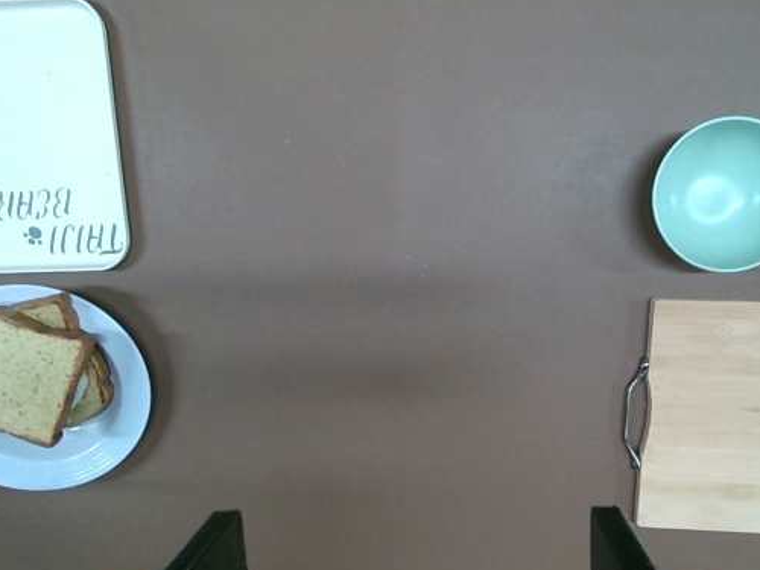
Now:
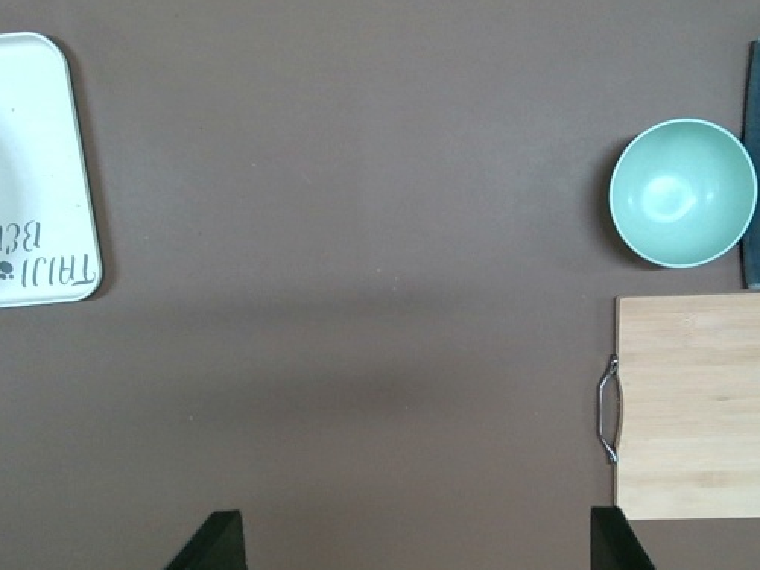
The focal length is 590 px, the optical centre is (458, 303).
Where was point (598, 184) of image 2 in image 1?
[640, 180]
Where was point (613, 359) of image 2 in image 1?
[643, 362]
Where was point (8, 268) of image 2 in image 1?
[37, 233]
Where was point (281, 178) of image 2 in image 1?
[315, 157]
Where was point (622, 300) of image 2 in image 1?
[657, 301]
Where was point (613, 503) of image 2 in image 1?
[629, 508]
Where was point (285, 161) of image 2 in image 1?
[319, 140]
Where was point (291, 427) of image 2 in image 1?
[310, 411]
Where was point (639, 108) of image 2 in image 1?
[688, 104]
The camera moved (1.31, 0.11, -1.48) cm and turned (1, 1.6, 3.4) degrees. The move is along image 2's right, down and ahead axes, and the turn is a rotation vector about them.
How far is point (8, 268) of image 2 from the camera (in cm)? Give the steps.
In image 1: (37, 233)
Lens distortion: small
With the camera's turn undone = (37, 233) rotated by (-1, -1.6, -3.4) degrees = (9, 268)
Disparity in x = 9 - 8 = 1 px, too small to triangulate
Depth ~ 60.8 cm
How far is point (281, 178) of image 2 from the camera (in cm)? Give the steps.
In image 1: (315, 157)
Lens distortion: small
With the camera's turn undone = (315, 157) rotated by (-1, -1.6, -3.4) degrees = (290, 176)
Disparity in x = 290 - 281 = 9 px, too small to triangulate
Depth ~ 58.9 cm
